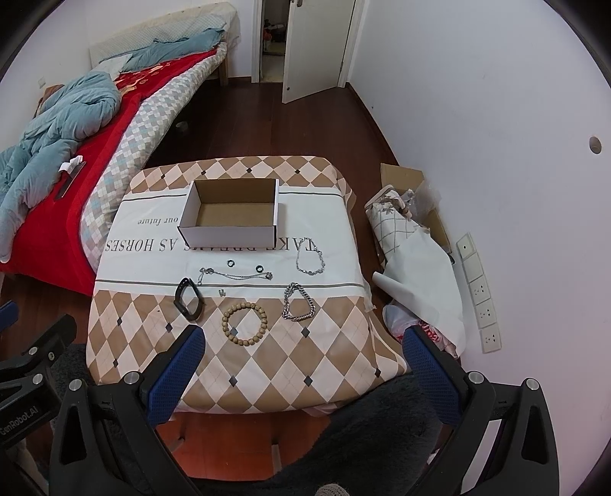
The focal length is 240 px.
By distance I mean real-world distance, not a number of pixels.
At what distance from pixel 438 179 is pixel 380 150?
0.668m

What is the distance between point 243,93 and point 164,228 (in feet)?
6.193

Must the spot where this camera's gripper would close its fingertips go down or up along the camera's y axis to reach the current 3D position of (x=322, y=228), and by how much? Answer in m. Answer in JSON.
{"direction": "up", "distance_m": 0.101}

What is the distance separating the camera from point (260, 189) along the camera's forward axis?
47.4 cm

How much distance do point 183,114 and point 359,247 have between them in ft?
5.615

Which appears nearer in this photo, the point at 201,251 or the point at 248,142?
the point at 201,251

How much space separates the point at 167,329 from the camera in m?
0.356

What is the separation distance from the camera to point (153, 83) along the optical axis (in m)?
0.807

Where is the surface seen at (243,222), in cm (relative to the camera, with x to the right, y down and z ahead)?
(-12.6, -7.7, 47.6)

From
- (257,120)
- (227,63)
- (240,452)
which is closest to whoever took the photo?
(240,452)

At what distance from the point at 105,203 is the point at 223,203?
37.2cm

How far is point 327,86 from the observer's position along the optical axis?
1.817 meters

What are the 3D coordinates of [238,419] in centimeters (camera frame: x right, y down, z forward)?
(-22.3, 54.5, 64.3)

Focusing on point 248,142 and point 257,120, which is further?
point 257,120

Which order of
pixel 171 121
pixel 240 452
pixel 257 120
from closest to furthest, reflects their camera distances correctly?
pixel 240 452, pixel 171 121, pixel 257 120

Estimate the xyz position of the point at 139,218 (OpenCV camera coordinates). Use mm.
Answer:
(-391, -97, 456)

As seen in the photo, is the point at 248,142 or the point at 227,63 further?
the point at 227,63

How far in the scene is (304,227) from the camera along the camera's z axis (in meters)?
0.488

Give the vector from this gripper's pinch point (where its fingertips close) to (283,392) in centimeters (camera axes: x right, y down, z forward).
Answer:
(-3.3, 17.6, 20.6)

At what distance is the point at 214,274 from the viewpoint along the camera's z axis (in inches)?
16.44

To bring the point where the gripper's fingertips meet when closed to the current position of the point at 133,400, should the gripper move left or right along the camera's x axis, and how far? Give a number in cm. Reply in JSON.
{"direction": "left", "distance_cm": 5.5}

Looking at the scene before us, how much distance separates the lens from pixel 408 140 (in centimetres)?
109.2

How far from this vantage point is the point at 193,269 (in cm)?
41.6

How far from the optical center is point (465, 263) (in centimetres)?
75.1

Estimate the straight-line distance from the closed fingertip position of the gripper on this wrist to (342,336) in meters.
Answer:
0.283

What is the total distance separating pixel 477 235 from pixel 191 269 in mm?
895

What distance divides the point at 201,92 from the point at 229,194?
2.052 meters
